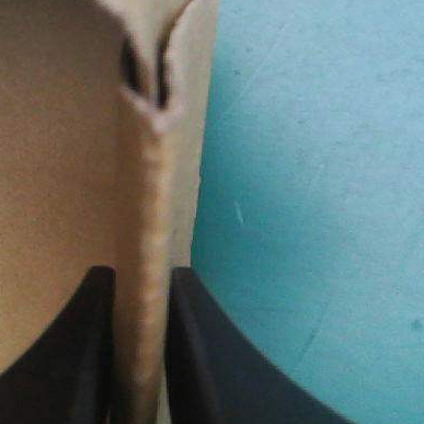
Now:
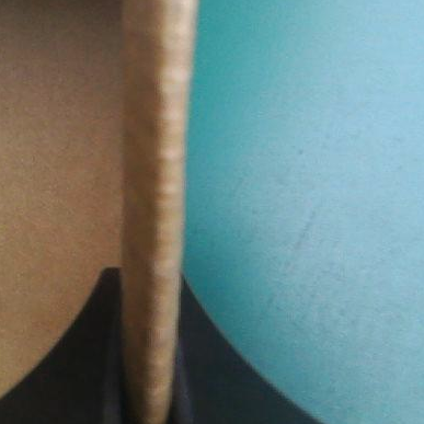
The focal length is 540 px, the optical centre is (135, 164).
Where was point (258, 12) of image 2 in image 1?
out of view
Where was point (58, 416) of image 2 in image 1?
on the gripper
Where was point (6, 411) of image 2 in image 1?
on the gripper
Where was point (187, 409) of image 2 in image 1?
on the gripper
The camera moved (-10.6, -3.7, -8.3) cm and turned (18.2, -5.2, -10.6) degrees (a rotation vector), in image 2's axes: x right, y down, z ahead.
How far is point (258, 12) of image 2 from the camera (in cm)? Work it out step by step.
Same point in image 1: out of view, so can't triangulate
Depth ≈ 37.4 cm
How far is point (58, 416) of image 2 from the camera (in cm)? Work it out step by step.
Same point in image 1: it moves with the camera, so can't triangulate
Depth ≈ 6.5 cm
